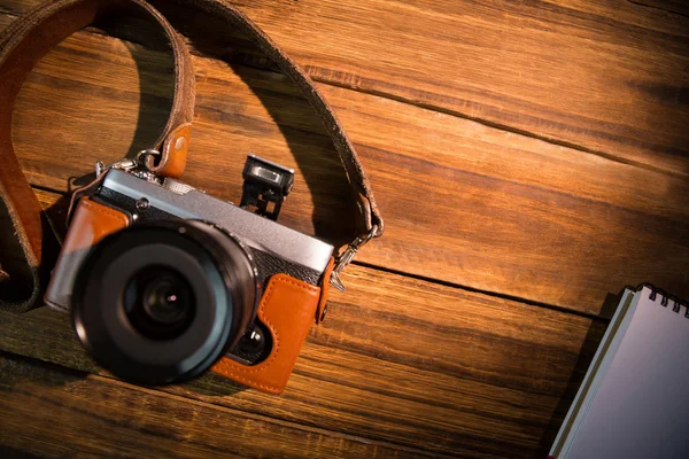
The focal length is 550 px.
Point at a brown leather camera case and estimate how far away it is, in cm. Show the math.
Position in the image: (284, 329)
Edge pixels: (252, 387), (302, 281)
Apparent span = sqrt((302 - 252)^2 + (387 - 281)^2) = 117 px
Real span: about 5.4 cm
Depth = focal length * real span / apparent span = 550 * 5.4 / 117 = 25.4 cm
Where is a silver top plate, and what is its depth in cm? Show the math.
Position in the image: (227, 219)
Edge pixels: (106, 176), (328, 258)
Apparent span = sqrt((328 - 106)^2 + (258 - 176)^2) = 237 px
Real span: about 10.7 cm
Depth = focal length * real span / apparent span = 550 * 10.7 / 237 = 24.8 cm
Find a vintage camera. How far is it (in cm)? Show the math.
Position in the image: (191, 279)
Edge pixels: (60, 261), (324, 297)
Apparent span = sqrt((324 - 60)^2 + (297 - 261)^2) = 266 px
Real span: about 11.4 cm
Depth = focal length * real span / apparent span = 550 * 11.4 / 266 = 23.6 cm
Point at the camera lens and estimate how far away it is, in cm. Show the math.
Position in the image: (164, 298)
Edge pixels: (77, 328), (254, 269)
Apparent span = sqrt((254 - 77)^2 + (328 - 269)^2) = 187 px
Real span: about 7.5 cm
Depth = focal length * real span / apparent span = 550 * 7.5 / 187 = 22.1 cm
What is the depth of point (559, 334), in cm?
32.5
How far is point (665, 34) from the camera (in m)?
0.321
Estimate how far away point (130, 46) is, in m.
0.304
